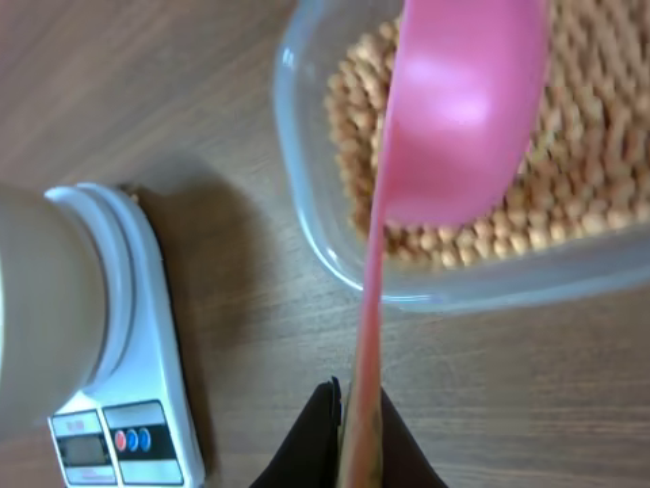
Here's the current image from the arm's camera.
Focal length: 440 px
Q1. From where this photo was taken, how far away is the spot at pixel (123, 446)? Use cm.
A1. 30.2 centimeters

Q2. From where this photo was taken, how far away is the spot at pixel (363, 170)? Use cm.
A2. 16.1 centimeters

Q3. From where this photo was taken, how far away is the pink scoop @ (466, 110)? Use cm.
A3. 11.3 centimeters

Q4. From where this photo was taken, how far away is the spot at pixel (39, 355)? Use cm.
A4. 23.0 centimeters

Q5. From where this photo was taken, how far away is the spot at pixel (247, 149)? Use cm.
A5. 26.6 centimeters

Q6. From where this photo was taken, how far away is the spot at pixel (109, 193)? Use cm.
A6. 30.8 centimeters

